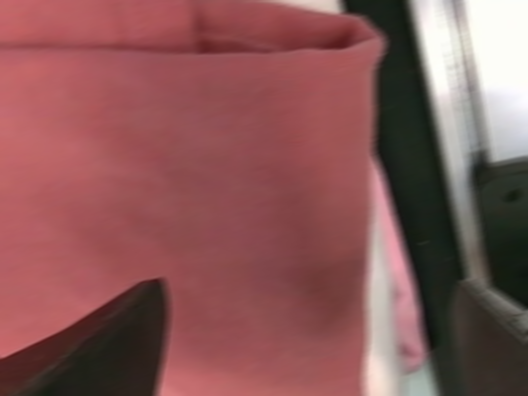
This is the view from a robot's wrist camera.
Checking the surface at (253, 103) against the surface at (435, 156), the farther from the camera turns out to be the surface at (435, 156).
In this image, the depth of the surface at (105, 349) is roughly 104 mm.
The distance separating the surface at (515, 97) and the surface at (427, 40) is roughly 42 mm.
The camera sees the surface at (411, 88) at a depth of 250 mm.
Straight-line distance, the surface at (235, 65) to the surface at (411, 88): 100 mm.
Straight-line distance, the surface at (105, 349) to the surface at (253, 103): 93 mm.
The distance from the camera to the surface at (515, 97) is 240 mm.
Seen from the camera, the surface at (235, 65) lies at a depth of 176 mm.
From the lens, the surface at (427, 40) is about 237 mm away.
